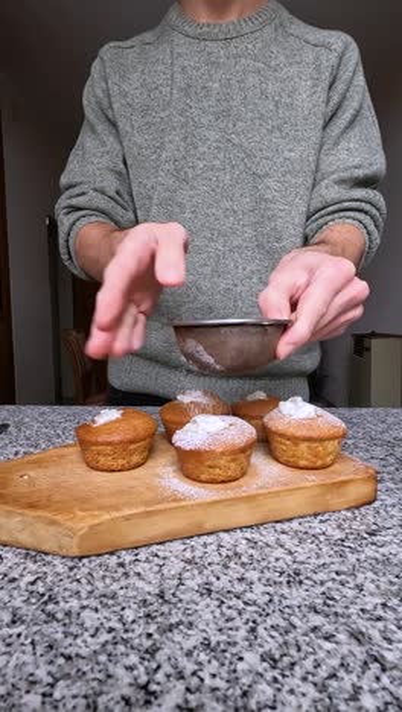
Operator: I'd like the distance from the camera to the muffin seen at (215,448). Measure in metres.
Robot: 0.731 metres.
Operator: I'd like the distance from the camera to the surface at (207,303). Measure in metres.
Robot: 1.072 metres.
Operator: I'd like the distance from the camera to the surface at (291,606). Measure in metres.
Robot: 0.603 metres.
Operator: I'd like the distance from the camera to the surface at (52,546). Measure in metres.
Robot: 0.669 metres.
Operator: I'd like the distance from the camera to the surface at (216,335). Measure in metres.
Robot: 0.718 metres.
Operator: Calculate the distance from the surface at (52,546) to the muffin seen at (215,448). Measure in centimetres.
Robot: 16.5 centimetres.
